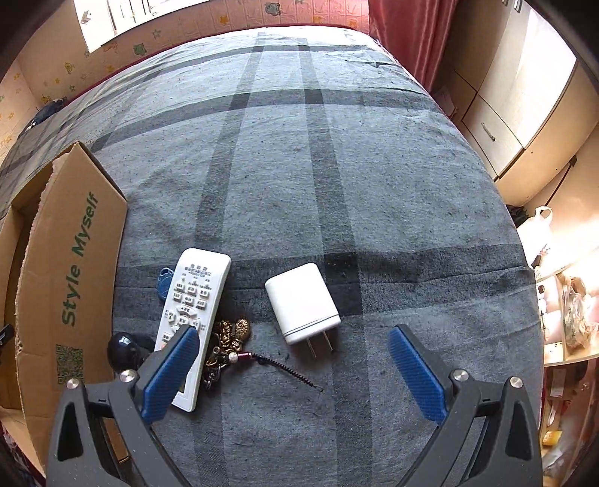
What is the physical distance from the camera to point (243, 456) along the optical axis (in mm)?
130

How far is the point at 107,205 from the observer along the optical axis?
0.595ft

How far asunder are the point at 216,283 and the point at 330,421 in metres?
0.139

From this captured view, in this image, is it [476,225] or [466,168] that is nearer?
[476,225]

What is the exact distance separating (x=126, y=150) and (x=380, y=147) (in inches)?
15.16

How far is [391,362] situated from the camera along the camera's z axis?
157 millimetres

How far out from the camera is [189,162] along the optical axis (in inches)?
9.64

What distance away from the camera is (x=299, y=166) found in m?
0.234

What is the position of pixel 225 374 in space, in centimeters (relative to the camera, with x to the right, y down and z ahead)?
(-5.5, 9.0, 16.1)

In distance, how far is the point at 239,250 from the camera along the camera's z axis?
19.8cm

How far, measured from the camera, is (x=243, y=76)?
0.337 m

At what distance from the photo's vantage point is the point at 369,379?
0.154m

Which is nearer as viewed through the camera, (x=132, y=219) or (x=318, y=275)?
(x=318, y=275)

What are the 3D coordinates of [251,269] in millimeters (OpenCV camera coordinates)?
(-37, 8, 192)

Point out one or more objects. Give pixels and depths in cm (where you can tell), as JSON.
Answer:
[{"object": "box", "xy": [75, 285]}, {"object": "larger white charger", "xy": [301, 302], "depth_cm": 16.1}, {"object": "blue key fob", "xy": [165, 283], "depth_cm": 18.6}, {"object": "cord", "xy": [279, 365]}, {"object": "white remote", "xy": [193, 296], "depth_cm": 16.9}]

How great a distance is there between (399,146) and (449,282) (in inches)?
7.00

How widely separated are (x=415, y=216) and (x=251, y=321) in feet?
0.600
